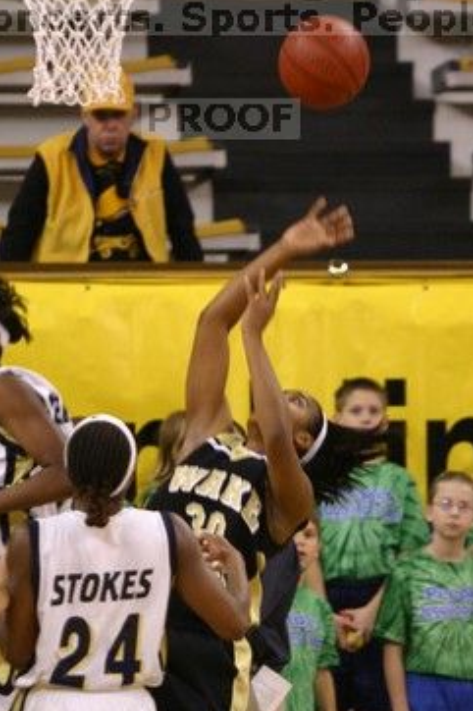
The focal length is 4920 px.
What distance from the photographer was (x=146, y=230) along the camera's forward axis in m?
19.7

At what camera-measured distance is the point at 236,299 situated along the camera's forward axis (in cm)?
1457

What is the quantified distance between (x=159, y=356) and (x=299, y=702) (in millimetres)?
2272

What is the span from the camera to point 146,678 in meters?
12.5

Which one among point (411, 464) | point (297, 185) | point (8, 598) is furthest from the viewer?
point (297, 185)

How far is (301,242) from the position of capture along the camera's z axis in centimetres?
1429

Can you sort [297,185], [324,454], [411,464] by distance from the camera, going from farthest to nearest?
1. [297,185]
2. [411,464]
3. [324,454]

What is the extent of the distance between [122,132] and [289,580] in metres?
4.08

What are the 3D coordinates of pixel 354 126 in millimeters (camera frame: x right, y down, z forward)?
(627, -1217, 26241)

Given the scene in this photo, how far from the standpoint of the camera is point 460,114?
26.5 metres

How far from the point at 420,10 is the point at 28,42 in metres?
2.10

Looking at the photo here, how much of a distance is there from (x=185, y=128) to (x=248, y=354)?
11341 millimetres

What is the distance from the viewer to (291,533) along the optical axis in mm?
14204

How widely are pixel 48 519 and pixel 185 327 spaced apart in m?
6.22

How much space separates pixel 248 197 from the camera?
25.2m

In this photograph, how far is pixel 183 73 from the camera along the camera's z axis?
25.3 metres

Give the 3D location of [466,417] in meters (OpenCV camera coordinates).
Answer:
(0.89, 0.24, 19.11)

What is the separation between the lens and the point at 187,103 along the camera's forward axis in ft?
83.7

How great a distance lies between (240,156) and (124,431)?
1342cm

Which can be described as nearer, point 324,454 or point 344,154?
point 324,454

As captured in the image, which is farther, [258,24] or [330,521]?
[258,24]

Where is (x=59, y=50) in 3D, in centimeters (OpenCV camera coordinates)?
(-56, -97, 1574)

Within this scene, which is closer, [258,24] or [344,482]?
[344,482]
